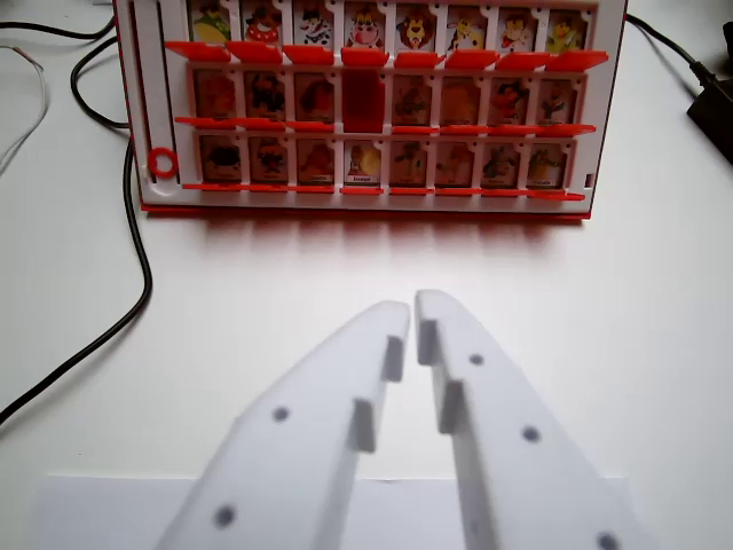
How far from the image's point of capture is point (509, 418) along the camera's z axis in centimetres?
6.3

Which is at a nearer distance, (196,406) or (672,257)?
(196,406)

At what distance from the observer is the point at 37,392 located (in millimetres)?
202

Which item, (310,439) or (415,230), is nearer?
(310,439)

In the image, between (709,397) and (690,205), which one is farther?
(690,205)

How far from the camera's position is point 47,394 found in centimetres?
21.2

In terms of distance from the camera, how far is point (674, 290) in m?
0.26

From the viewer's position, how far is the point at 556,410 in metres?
0.22

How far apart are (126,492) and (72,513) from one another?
0.03m

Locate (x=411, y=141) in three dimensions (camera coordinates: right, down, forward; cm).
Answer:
(2.7, -8.2, 26.6)

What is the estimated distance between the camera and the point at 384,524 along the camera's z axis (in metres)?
0.19

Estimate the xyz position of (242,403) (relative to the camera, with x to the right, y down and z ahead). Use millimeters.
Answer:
(-70, 76, 215)

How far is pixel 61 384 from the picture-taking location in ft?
0.71

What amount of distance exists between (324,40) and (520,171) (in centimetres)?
15.3

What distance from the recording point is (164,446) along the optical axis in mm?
203

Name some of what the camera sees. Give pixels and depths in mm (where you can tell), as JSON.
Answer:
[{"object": "black cable", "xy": [139, 246]}, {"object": "white table", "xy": [641, 297], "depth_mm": 260}]

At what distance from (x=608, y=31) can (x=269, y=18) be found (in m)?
0.21

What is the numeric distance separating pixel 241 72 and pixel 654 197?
30.9 cm
